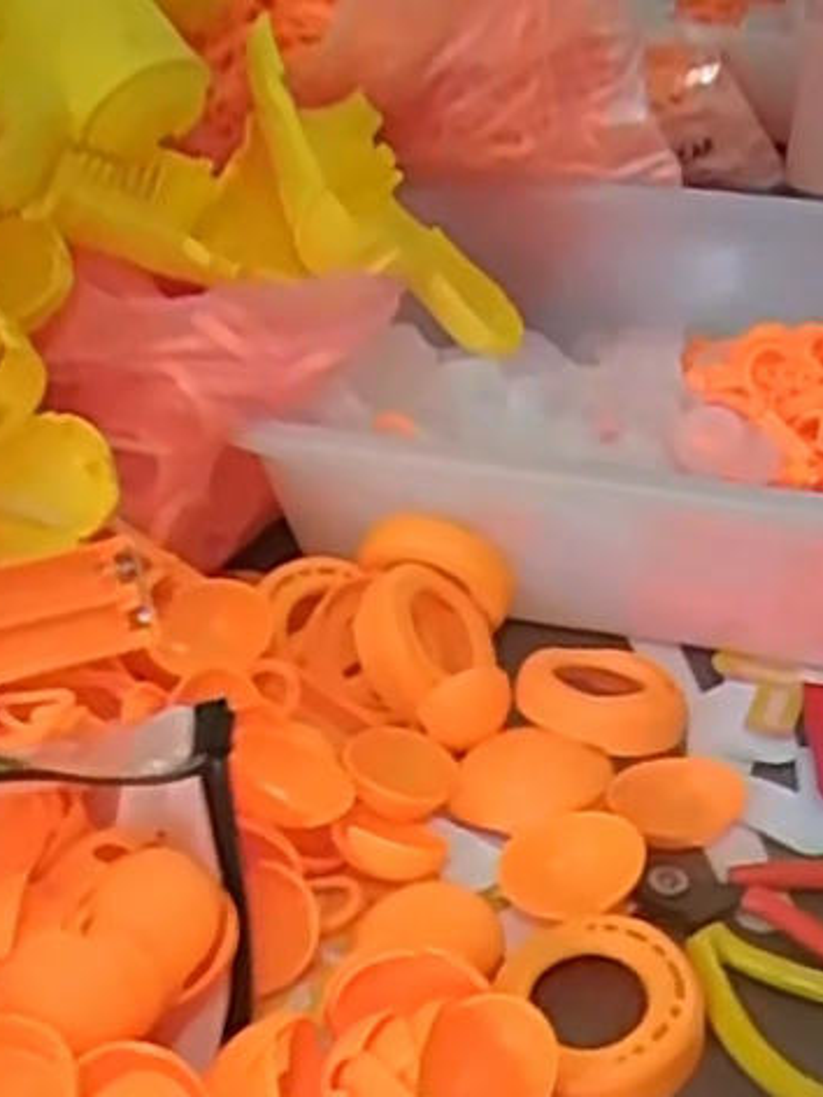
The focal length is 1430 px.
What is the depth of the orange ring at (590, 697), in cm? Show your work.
Endpoints: (521, 664), (685, 731)
Physical size ≈ 6.1 cm
Size in pixels = √((685 − 521)² + (731 − 664)²) = 177 px
Distance from the camera = focal length × physical size ÷ size in pixels = 1430 × 6.1 ÷ 177 = 49.3 cm
